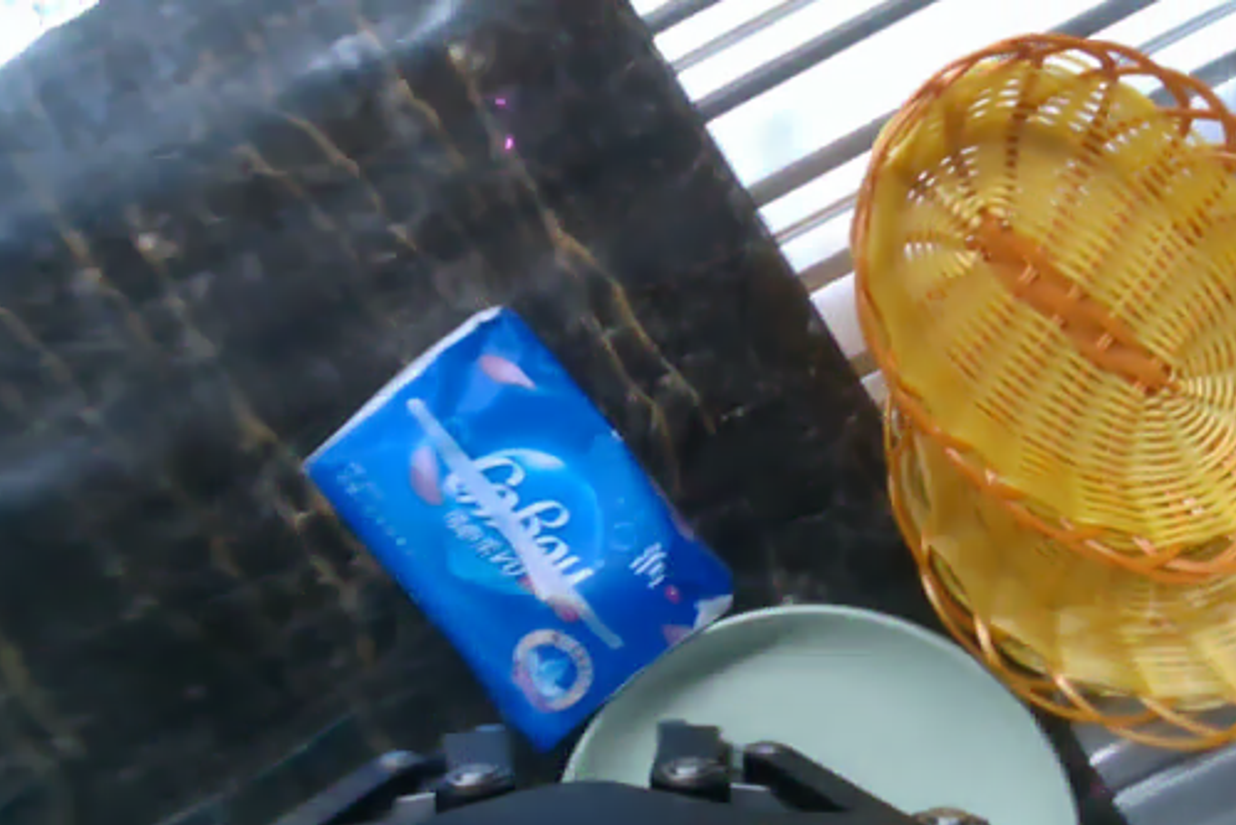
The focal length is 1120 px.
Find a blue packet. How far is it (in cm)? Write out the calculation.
Position in the image: (481, 479)
Edge pixels: (398, 377), (638, 668)
Apparent span = sqrt((638 - 398)**2 + (668 - 377)**2) = 377 px
True span ~ 13.8 cm
Depth = focal length * true span / apparent span = 1120 * 13.8 / 377 = 41.0 cm
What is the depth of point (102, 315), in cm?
45.9
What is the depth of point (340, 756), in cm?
46.3
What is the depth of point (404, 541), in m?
0.414
